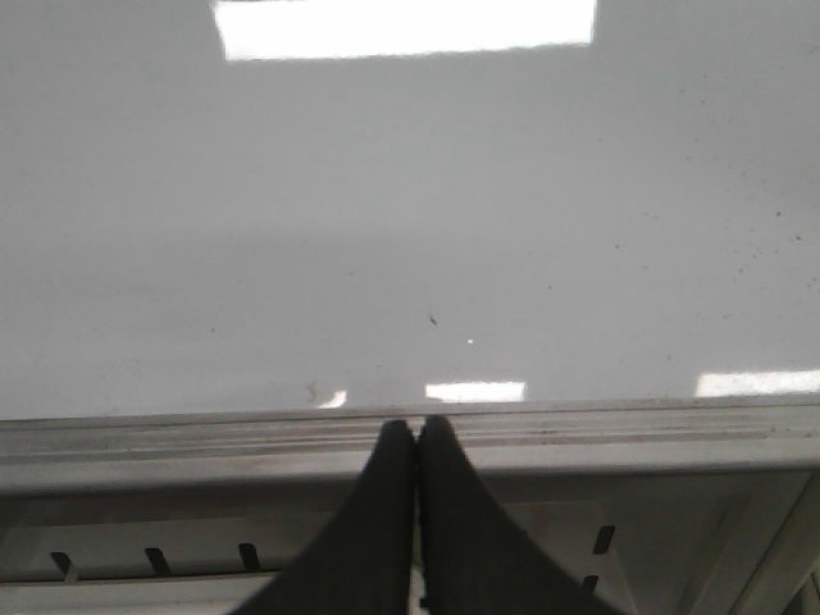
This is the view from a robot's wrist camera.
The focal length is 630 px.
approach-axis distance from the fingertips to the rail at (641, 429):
5.1 centimeters.
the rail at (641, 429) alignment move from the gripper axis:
Right 6.3 centimeters / down 2.5 centimeters.
